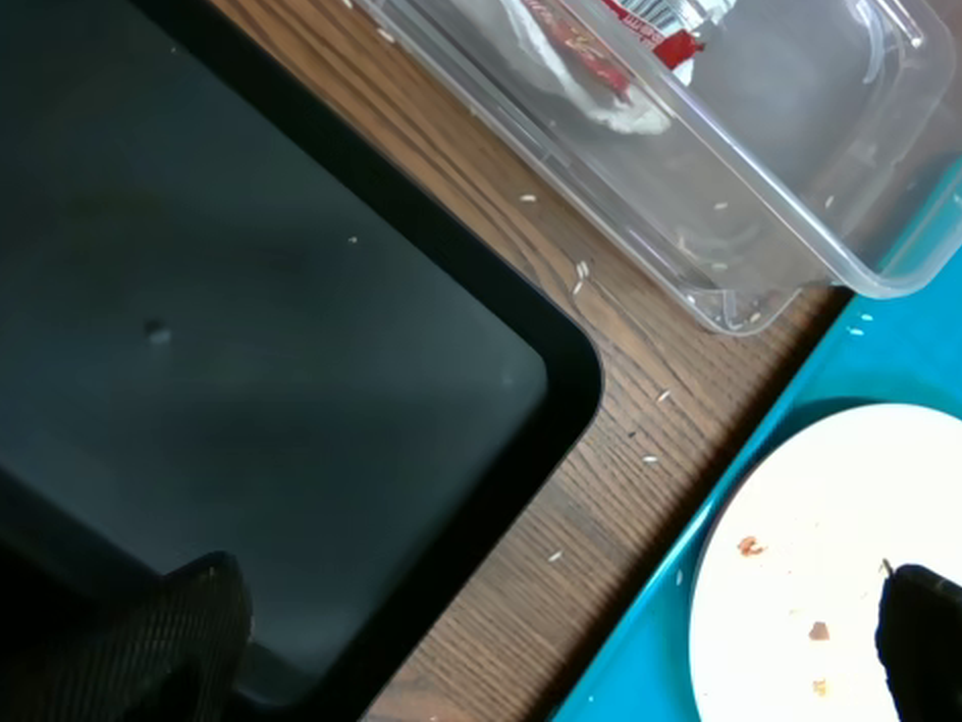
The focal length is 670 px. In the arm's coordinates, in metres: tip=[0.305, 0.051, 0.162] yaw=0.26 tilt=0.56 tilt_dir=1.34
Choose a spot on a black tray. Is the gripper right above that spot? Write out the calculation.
Black tray: pixel (245, 368)
Where the gripper would land: (443, 456)
Error right in the image: about -0.071 m
Error up in the image: about 0.033 m
Image right, in the arm's axes = (cos(yaw), sin(yaw)) = (cos(0.26), sin(0.26)) = (0.966, 0.257)
Image up, in the arm's axes = (-sin(yaw), cos(yaw)) = (-0.257, 0.966)
Move = error right * image right + error up * image up = -0.071 * (0.966, 0.257) + 0.033 * (-0.257, 0.966) = (-0.077, 0.014) m
Target = tip + move = (0.305, 0.051) + (-0.077, 0.014) = (0.228, 0.065) m
Length of the move = sqrt((-0.077)^2 + 0.014^2) = 0.078 m
Lined up (within 0.02 m)? 0.078 >= 0.02, so no
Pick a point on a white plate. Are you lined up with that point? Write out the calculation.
White plate: pixel (887, 486)
Where the gripper would land: (443, 456)
Error right in the image: about 0.201 m
Error up in the image: about -0.019 m
Image right, in the arm's axes = (cos(yaw), sin(yaw)) = (cos(0.26), sin(0.26)) = (0.966, 0.257)
Image up, in the arm's axes = (-sin(yaw), cos(yaw)) = (-0.257, 0.966)
Move = error right * image right + error up * image up = 0.201 * (0.966, 0.257) + (-0.019) * (-0.257, 0.966) = (0.199, 0.033) m
Target = tip + move = (0.305, 0.051) + (0.199, 0.033) = (0.504, 0.084) m
Length of the move = sqrt(0.199^2 + 0.033^2) = 0.202 m
Lined up (within 0.02 m)? 0.202 >= 0.02, so no
